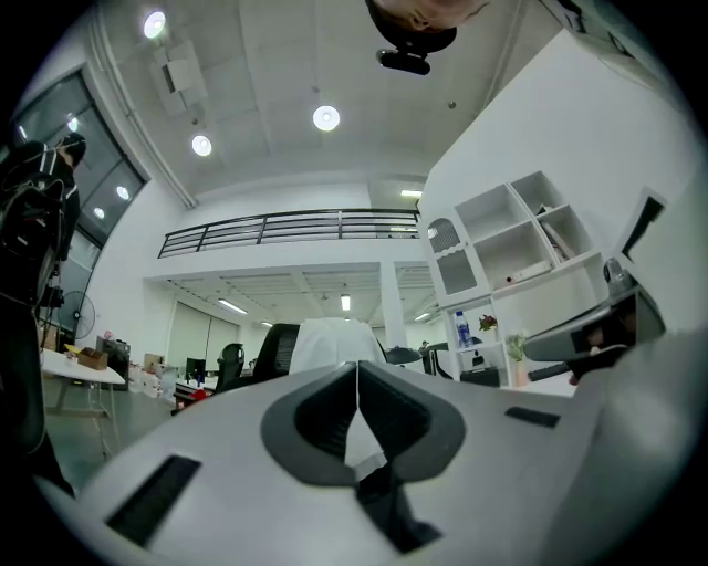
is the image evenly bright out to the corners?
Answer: No, the corners go black.
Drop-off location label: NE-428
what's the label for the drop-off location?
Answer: The drop-off location label is NE-428.
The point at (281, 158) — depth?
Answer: Around 3.47 m.
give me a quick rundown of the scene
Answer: It's a wide fisheye view of a white, high-ceilinged office with a railed upper level. Dark gripper jaws are in the foreground, with office chairs and desks behind and a white shelving unit on the right. A person in dark clothing is at the left edge, and part of another person's head shows at the top.
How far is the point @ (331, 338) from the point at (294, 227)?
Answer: Around 3.02 m.
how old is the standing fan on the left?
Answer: Can't tell the fan's age from a photo.
